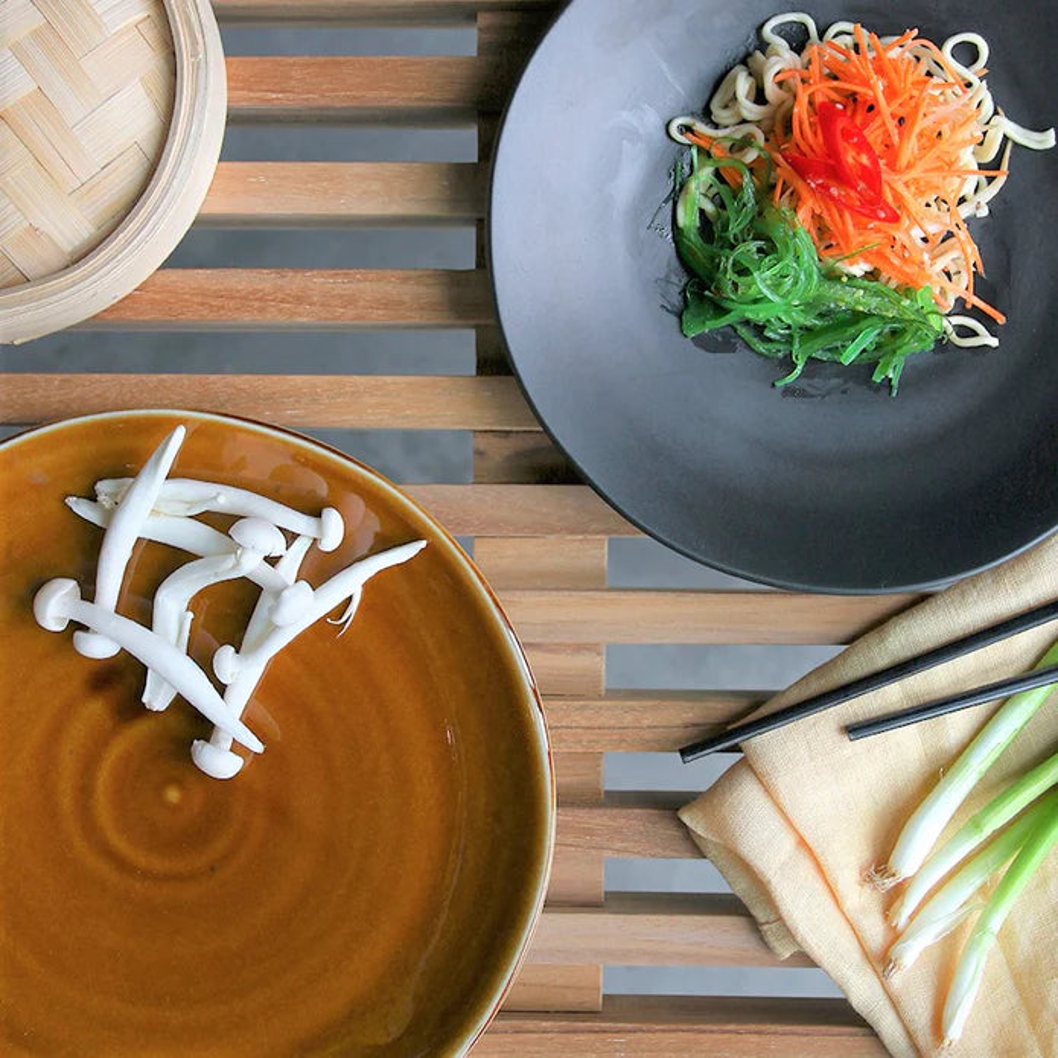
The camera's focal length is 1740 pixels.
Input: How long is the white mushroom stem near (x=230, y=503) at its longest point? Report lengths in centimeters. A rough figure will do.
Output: 9 cm
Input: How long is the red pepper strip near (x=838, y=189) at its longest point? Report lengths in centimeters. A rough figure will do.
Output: 4 cm
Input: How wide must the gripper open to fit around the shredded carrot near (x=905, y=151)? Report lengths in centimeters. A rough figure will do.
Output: 8 cm
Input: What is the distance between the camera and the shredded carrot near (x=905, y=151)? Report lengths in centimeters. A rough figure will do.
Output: 60 cm
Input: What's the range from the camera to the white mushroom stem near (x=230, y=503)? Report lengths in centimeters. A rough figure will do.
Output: 60 cm
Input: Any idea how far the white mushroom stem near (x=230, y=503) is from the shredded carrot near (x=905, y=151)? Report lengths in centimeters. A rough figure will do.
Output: 26 cm
